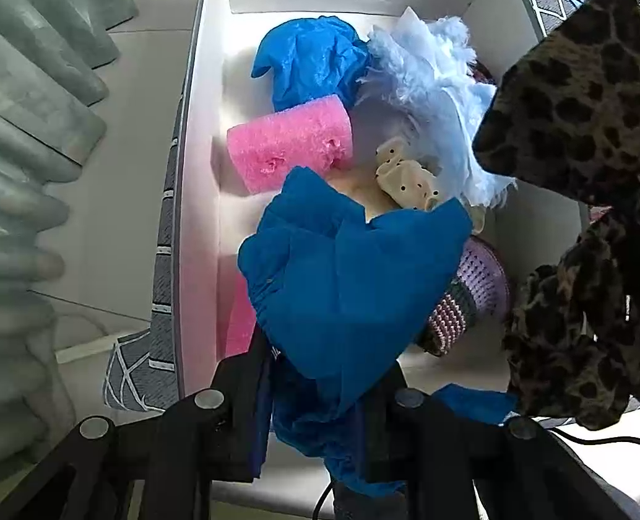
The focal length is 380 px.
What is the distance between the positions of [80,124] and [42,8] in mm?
276

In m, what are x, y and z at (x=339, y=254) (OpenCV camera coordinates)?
(0.005, -0.001, 0.093)

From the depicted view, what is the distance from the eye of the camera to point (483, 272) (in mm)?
200

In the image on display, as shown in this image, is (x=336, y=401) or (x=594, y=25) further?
(x=336, y=401)

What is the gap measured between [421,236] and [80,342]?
87.9 centimetres

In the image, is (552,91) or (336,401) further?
(336,401)

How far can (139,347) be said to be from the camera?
28.5 cm

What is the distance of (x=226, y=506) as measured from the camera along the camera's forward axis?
61.7 cm

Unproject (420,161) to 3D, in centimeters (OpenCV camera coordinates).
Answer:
(5.6, -5.4, 19.9)

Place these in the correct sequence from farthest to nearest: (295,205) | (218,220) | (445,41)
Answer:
(218,220)
(445,41)
(295,205)

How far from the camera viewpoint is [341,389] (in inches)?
3.15

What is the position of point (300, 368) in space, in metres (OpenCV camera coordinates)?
(-0.004, 0.025, 0.085)

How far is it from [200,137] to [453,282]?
6.06 inches

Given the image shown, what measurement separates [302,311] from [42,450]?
3.362 ft

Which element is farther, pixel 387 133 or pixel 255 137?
pixel 387 133

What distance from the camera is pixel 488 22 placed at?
220 millimetres

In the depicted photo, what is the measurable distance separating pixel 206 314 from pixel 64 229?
2.551 ft

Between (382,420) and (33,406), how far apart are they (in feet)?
3.367

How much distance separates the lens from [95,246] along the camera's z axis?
2.457ft

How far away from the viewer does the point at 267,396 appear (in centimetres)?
8.8

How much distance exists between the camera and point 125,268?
2.465ft

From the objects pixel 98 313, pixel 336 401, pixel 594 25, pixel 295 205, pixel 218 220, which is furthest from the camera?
pixel 98 313

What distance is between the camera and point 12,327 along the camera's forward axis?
0.591 m
